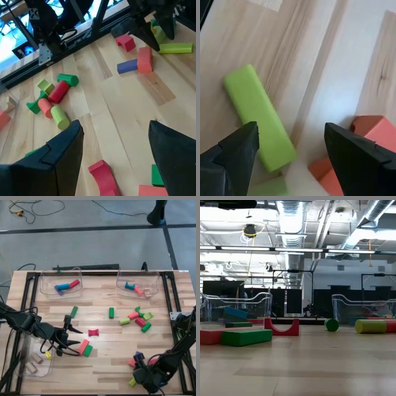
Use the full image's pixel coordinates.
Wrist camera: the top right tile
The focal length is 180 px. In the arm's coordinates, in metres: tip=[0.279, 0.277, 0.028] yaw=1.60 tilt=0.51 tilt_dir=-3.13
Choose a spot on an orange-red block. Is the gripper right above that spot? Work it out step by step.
Orange-red block: at (381, 133)
Going straight down, the gripper lands at: (288, 127)
Offset right in the image ≈ 0.056 m
Offset up in the image ≈ -0.003 m
Image right, in the arm's axes = (cos(yaw), sin(yaw)) = (cos(1.60), sin(1.60)) = (-0.029, 1.000)
Image up, in the arm's axes = (-sin(yaw), cos(yaw)) = (-1.000, -0.029)
Move = offset right × image right + offset up × image up = 0.056 × (-0.029, 1.000) + (-0.003) × (-1.000, -0.029) = (0.001, 0.056) m
Goal = tip + move = (0.279, 0.277) + (0.001, 0.056) = (0.280, 0.333) m
Length of the move = √(0.001² + 0.056²) = 0.056 m
Lined up (within 0.02 m)? 0.056 ≥ 0.02, so no
